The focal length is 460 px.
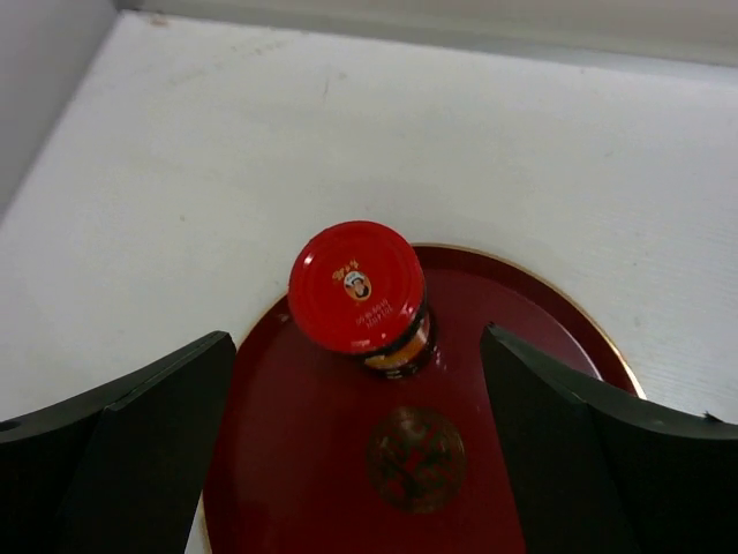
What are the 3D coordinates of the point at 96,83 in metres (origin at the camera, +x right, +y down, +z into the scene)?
(-0.309, -0.222, 0.504)

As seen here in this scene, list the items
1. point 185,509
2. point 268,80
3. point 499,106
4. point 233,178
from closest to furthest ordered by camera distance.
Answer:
point 185,509, point 499,106, point 233,178, point 268,80

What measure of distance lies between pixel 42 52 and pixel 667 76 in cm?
64.5

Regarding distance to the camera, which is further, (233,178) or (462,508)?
(233,178)

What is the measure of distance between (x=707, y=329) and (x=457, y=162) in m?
0.22

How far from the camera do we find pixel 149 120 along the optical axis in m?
0.47

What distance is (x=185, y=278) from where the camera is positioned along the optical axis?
0.40m

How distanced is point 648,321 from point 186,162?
0.42m

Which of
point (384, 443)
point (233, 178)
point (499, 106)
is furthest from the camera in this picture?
point (233, 178)

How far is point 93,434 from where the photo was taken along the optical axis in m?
0.07

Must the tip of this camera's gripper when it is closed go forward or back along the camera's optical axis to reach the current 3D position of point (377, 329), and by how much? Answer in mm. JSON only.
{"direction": "forward", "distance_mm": 61}

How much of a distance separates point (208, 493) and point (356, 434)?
11.2cm

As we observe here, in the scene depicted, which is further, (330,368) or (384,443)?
(330,368)

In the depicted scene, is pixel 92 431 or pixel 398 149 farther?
pixel 398 149

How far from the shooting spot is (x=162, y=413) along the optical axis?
0.326 feet

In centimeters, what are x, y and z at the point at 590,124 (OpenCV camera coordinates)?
(18.1, -12.9, 37.1)

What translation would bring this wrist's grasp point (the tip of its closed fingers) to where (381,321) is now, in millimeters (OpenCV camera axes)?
(10, -1, 61)

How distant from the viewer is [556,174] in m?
0.36

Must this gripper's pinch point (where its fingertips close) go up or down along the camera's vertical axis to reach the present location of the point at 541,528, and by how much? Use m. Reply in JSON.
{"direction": "down", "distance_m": 0.035}

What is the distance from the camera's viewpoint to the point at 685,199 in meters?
0.34

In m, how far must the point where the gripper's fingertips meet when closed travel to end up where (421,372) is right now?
0.19

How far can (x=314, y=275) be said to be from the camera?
22.3cm

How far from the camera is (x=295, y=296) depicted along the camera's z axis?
0.729 ft

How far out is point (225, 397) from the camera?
0.466ft

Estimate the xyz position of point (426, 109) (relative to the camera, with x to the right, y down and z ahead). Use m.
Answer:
(0.049, -0.154, 0.406)

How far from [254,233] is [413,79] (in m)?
0.20
